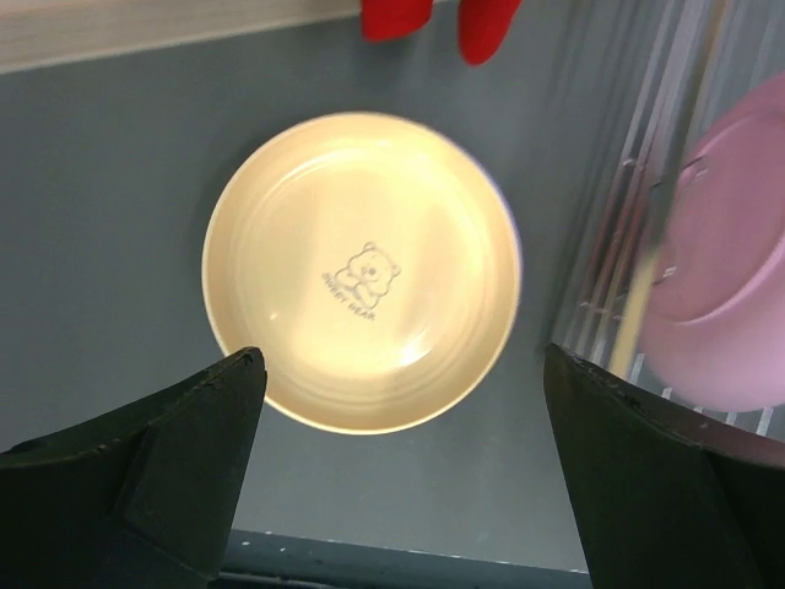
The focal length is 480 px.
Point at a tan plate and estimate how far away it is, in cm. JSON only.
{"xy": [361, 260], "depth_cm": 32.1}
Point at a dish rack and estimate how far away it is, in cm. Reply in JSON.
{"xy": [715, 48], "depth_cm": 38.8}
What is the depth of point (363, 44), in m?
0.335
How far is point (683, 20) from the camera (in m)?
0.382
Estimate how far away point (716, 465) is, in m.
0.065
